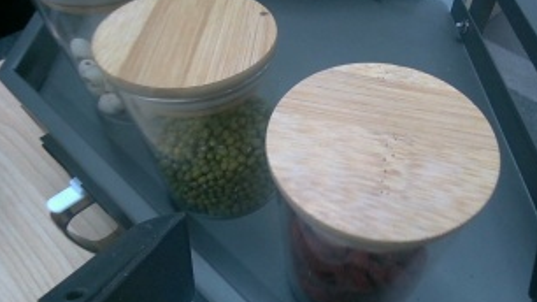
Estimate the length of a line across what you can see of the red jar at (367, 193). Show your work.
True span ≈ 5.6 cm
Opposite edges: (290, 208), (499, 169)
Span in the image = √((499 - 290)² + (208 - 169)²) = 213 px
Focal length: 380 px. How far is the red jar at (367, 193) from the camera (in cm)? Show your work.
Depth = focal length × true span / span in the image = 380 × 5.6 / 213 = 10.0 cm
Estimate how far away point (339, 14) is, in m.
0.29
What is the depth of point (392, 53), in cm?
26.3
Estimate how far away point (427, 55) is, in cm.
26.4
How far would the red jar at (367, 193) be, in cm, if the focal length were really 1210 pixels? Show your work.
Depth = focal length × true span / span in the image = 1210 × 5.6 / 213 = 31.8 cm
